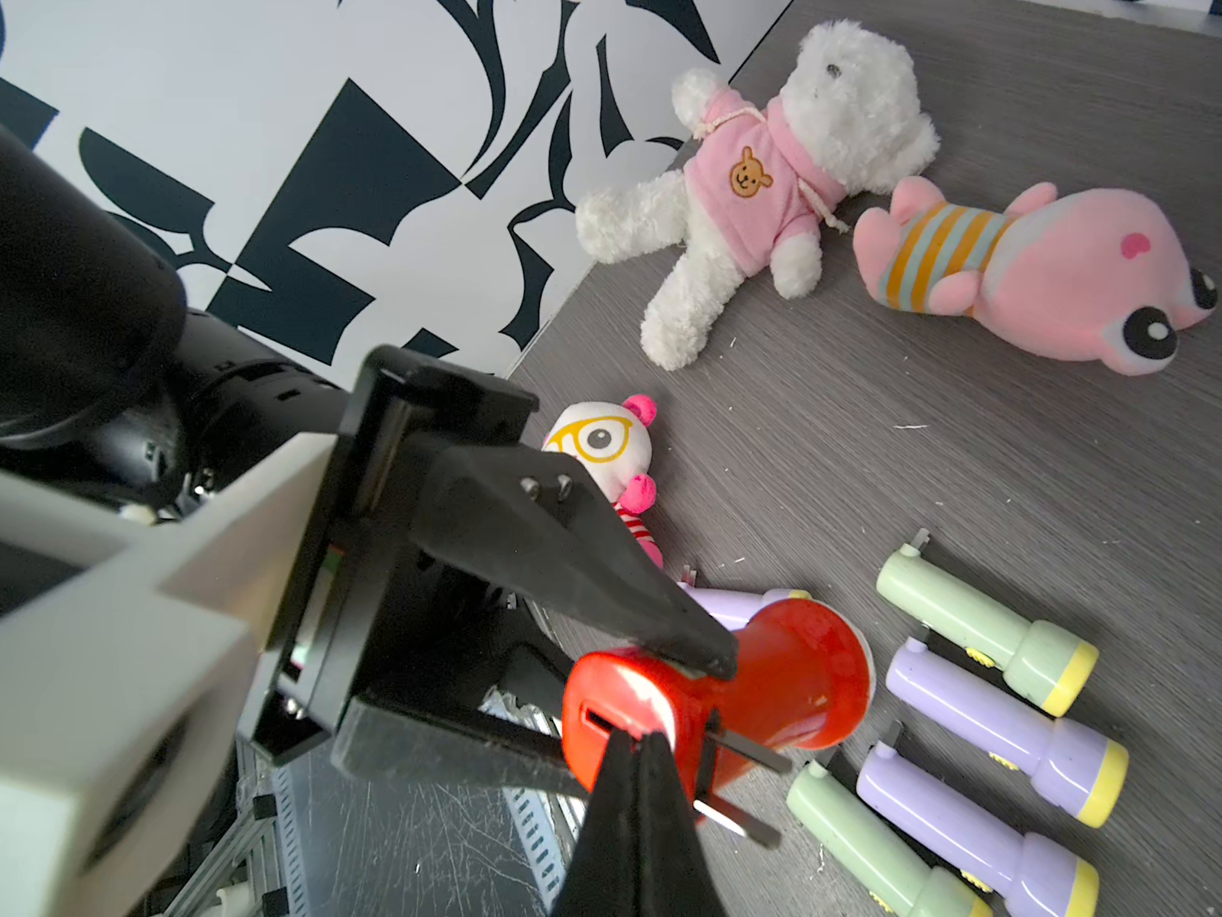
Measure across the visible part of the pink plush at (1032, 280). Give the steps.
Physical size ≈ 11.9 cm
Opposite edges: (1018, 346), (1053, 185)
Size in the image = √((1053 − 1018)² + (346 − 185)²) = 165 px
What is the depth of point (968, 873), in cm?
30.1
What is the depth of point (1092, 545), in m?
0.335
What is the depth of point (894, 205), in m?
0.409
